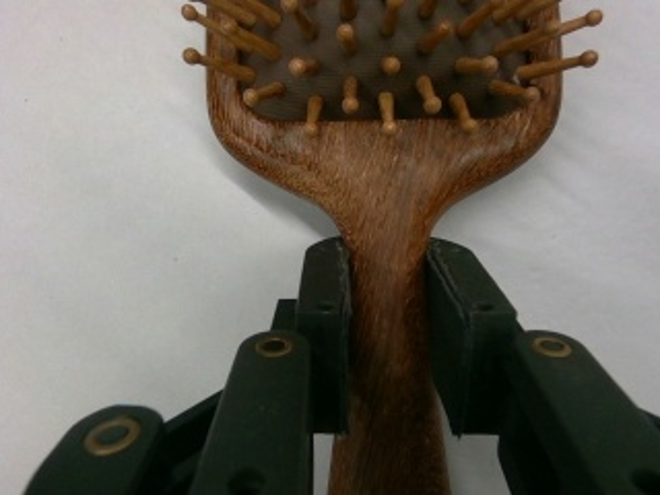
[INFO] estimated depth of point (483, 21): 85 mm
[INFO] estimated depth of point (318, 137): 89 mm
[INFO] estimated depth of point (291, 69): 85 mm
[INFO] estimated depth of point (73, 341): 115 mm
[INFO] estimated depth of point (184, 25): 126 mm
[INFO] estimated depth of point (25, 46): 127 mm
